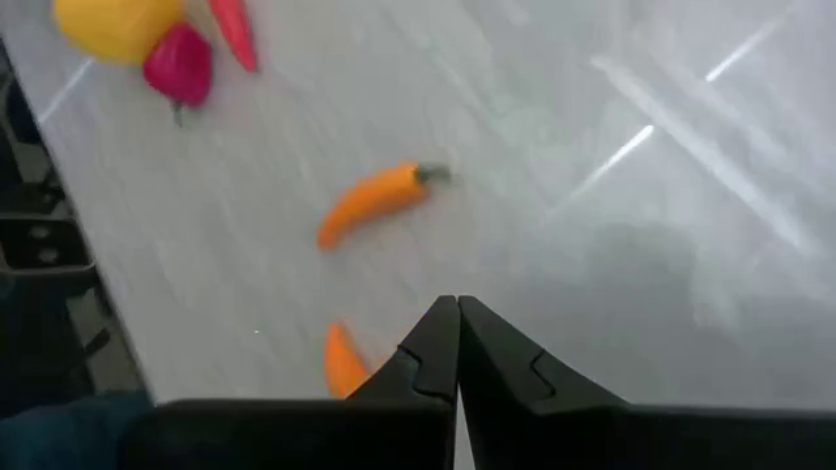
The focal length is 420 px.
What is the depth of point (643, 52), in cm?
13.3
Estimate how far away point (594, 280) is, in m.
0.136
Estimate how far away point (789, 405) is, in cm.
11.3
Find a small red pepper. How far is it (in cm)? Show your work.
Pixel: (178, 63)
Edge pixels: (157, 89), (209, 46)
Size in the image = sqrt((209 - 157)**2 + (89 - 46)**2) = 67 px
Actual size ~ 3.5 cm
Depth = focal length * actual size / size in the image = 420 * 3.5 / 67 = 21.9 cm
